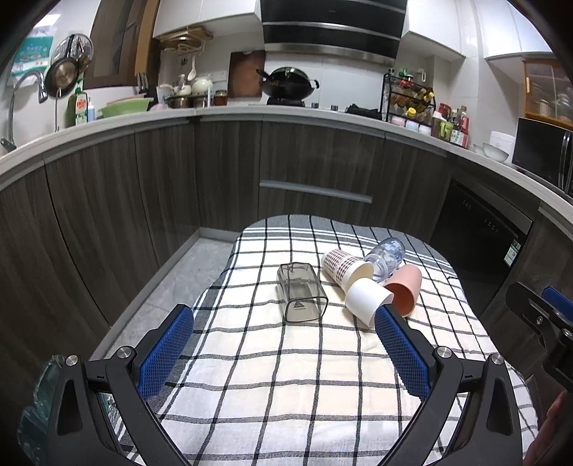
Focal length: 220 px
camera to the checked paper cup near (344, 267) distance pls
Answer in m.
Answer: 0.385 m.
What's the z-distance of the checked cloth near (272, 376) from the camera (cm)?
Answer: 25.4 cm.
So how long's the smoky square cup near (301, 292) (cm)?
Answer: 10.2 cm.
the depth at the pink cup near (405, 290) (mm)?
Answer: 339 mm.
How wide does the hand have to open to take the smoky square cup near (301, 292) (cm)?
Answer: 6.4 cm.
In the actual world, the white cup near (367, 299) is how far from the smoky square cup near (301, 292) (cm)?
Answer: 10.5 cm.
